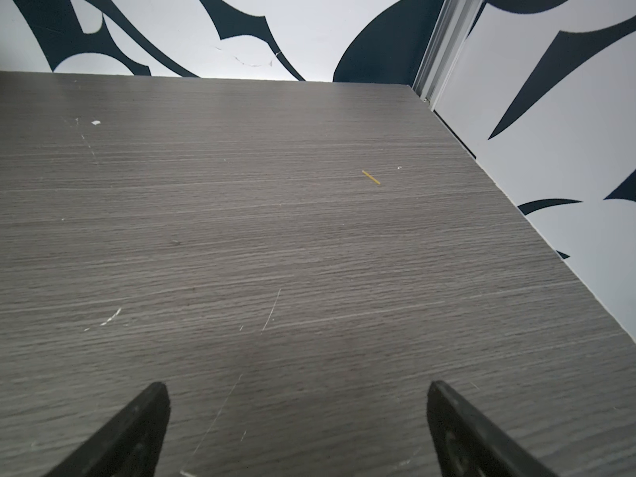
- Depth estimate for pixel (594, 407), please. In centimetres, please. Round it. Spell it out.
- sixteen centimetres
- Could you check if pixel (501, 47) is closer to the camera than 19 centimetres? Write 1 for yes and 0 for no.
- 0
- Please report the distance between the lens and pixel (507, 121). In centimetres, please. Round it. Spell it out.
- thirty-five centimetres
